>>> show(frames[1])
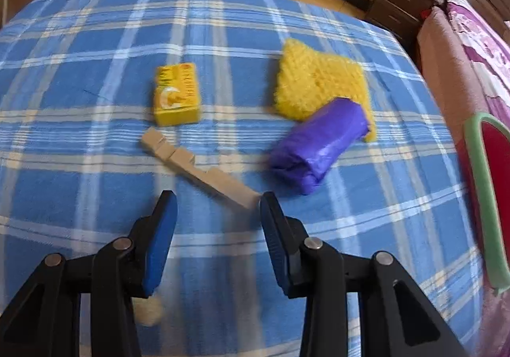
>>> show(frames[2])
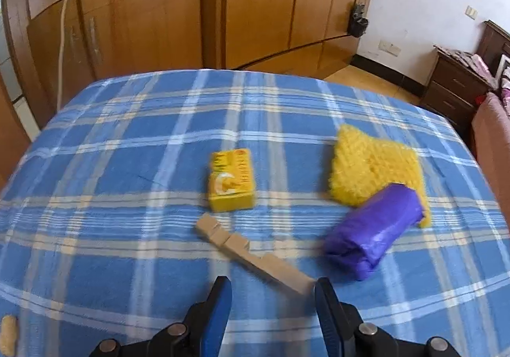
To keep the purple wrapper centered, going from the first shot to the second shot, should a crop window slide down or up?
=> Down.
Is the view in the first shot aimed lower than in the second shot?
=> Yes.
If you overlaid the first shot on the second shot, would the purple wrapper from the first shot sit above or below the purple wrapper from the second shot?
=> Above.
